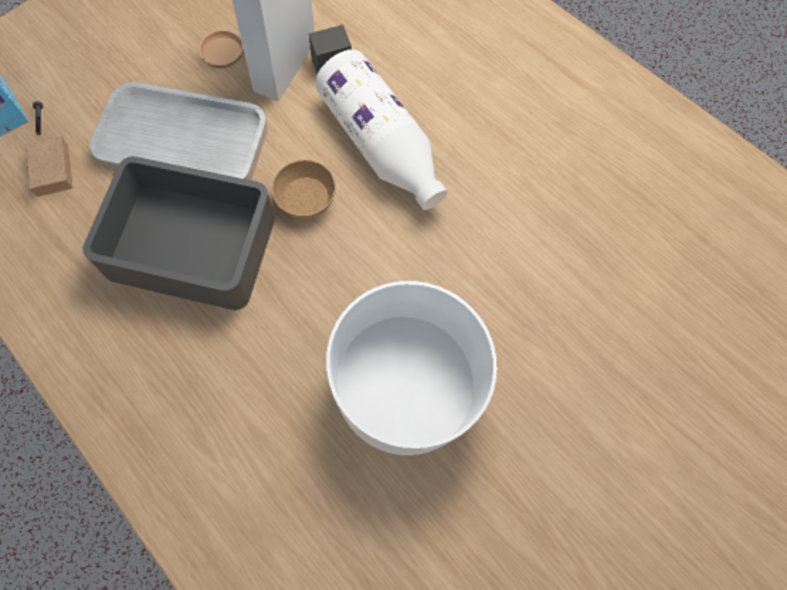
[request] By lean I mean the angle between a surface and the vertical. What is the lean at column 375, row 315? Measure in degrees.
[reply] 4°
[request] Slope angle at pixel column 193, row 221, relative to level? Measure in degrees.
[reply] 0°
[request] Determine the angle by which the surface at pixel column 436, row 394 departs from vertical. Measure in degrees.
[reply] 90°
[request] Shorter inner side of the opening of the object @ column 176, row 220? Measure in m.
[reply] 0.103 m
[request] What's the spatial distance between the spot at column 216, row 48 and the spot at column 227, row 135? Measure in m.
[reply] 0.128 m
